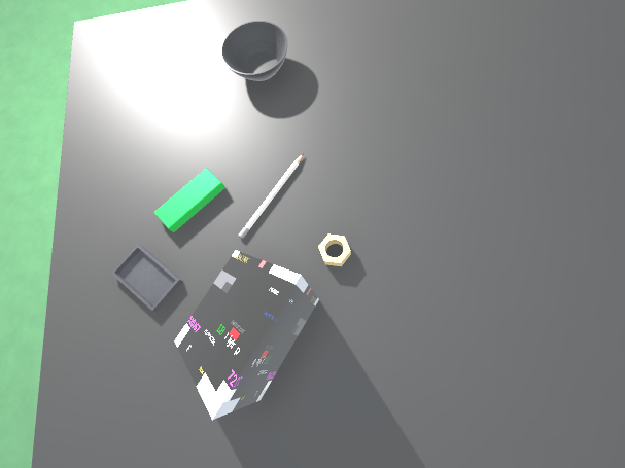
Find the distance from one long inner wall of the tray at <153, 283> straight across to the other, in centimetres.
4 centimetres

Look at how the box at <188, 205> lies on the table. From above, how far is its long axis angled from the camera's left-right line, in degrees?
44 deg

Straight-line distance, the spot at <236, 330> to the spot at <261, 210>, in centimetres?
17 centimetres

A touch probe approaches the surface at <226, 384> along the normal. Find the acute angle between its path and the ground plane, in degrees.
41 deg

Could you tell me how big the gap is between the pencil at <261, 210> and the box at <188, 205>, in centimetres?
5 centimetres

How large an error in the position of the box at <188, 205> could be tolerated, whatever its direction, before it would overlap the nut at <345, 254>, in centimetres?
15 centimetres

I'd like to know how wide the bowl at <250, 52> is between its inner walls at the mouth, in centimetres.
9 centimetres

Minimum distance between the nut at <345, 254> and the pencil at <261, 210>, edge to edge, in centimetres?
8 centimetres

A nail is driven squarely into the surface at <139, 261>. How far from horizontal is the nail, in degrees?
89 deg

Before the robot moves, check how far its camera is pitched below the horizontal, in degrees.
71 deg

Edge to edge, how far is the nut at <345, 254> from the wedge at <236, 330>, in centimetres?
4 centimetres

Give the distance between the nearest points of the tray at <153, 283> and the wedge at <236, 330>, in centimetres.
3 centimetres

